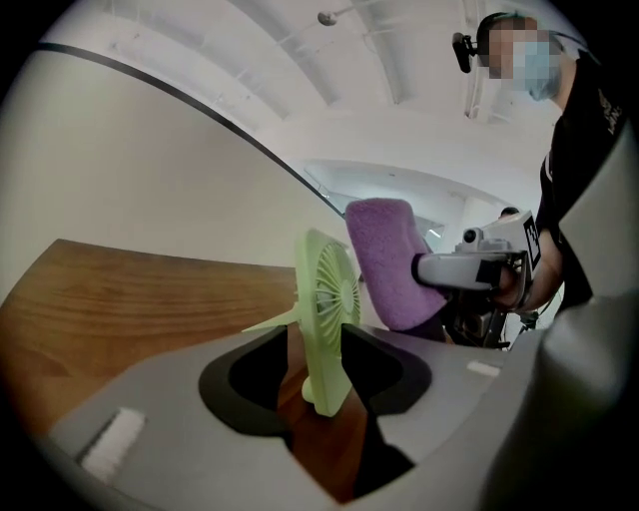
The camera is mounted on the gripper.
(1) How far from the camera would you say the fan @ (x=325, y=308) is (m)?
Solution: Roughly 0.122 m from the viewpoint.
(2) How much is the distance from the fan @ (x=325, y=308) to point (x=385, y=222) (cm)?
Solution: ~8.4 cm
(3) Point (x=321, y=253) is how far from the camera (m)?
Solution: Around 0.135 m.
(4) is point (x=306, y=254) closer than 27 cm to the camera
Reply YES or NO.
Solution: YES
